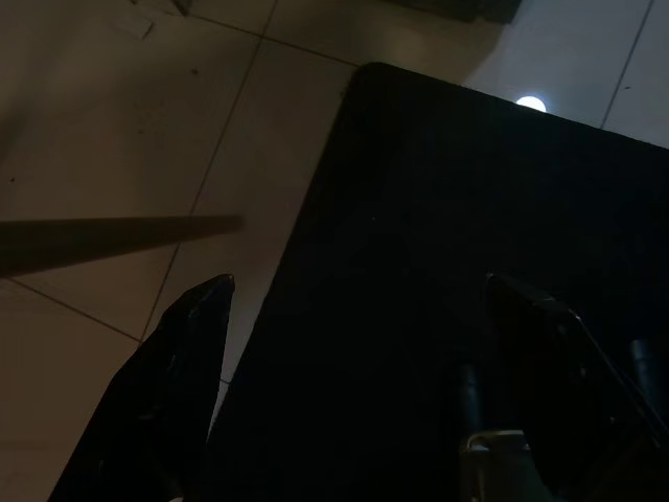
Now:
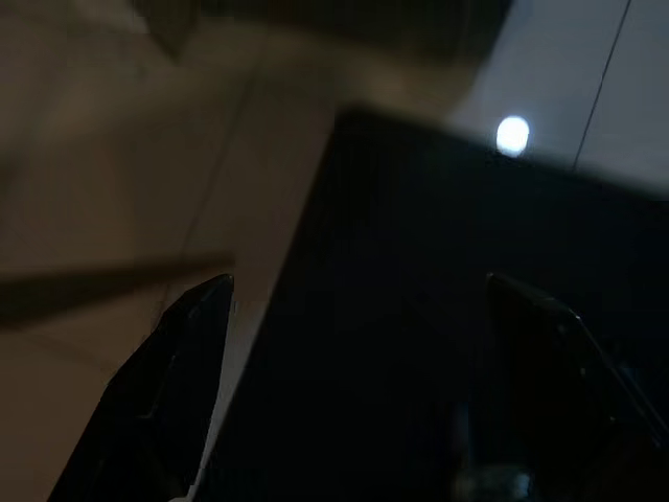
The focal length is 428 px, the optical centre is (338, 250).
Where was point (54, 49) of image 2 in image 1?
[59, 1]
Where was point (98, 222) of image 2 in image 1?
[105, 182]
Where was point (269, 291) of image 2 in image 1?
[278, 255]
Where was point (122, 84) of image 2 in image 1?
[130, 39]
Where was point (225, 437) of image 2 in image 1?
[231, 400]
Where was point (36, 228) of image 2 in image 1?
[42, 187]
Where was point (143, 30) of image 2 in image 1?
out of view
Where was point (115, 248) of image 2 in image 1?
[122, 209]
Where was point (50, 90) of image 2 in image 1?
[55, 44]
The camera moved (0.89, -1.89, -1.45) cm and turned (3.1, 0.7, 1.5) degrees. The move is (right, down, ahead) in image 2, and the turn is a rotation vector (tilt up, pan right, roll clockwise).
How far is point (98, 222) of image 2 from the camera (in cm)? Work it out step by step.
Same point in image 1: (105, 182)
Lens distortion: small
Corrected for the turn = (105, 182) rotated by (-3.1, -0.7, -1.5) degrees = (98, 211)
Shift in y = 211 − 222 = -11 px
Pixels from centre = 211 − 250 = -39 px
Depth = (focal length × move down − pixels from centre × move ahead) / shift = (428 × (-1.89) − (-39) × (-1.45)) / (-11) = (-808.92 − 56.55) / (-11) = -865.47 / (-11) = 78.7 cm
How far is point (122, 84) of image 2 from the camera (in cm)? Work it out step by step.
Same point in image 1: (130, 39)
Lens distortion: small
Corrected for the turn = (130, 39) rotated by (-3.1, -0.7, -1.5) degrees = (124, 71)
Shift in y = 71 − 84 = -13 px
Pixels from centre = 71 − 250 = -179 px
Depth = (focal length × move down − pixels from centre × move ahead) / shift = (428 × (-1.89) − (-179) × (-1.45)) / (-13) = (-808.92 − 259.55) / (-13) = -1068.47 / (-13) = 82.2 cm
